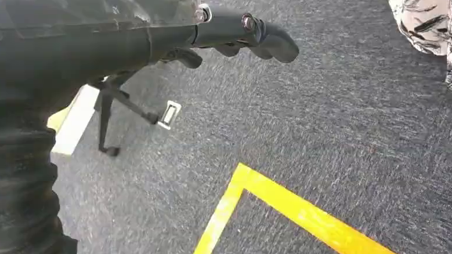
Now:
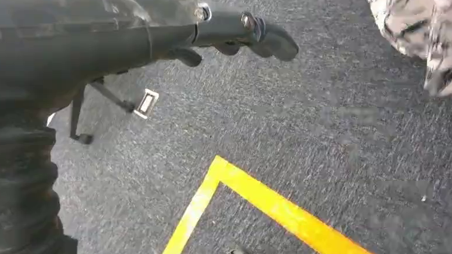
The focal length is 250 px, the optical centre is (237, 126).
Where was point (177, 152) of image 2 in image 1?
[200, 160]
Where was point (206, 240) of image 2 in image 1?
[232, 249]
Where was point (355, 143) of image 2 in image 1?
[385, 143]
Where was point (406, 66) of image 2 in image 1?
[437, 60]
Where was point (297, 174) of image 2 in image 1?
[324, 178]
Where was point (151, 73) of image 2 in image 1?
[173, 86]
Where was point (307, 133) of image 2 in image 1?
[332, 135]
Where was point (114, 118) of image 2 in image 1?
[139, 130]
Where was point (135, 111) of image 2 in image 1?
[159, 123]
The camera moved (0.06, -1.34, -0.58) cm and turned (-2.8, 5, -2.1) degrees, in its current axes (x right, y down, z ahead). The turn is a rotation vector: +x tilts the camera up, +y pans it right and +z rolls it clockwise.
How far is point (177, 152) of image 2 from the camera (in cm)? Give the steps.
Match in image 1: (200, 160)
Lens distortion: small
With the camera's turn undone = (200, 160) rotated by (2.8, -5, 2.1) degrees = (177, 146)
Disparity in y = 146 - 152 = -6 px, too small to triangulate
Depth by eye ≈ 64.9 cm
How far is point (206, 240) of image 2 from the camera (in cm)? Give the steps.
Match in image 1: (232, 249)
Lens distortion: small
With the camera's turn undone = (232, 249) rotated by (2.8, -5, 2.1) degrees = (206, 234)
Disparity in y = 234 - 240 = -6 px, too small to triangulate
Depth by eye ≈ 52.9 cm
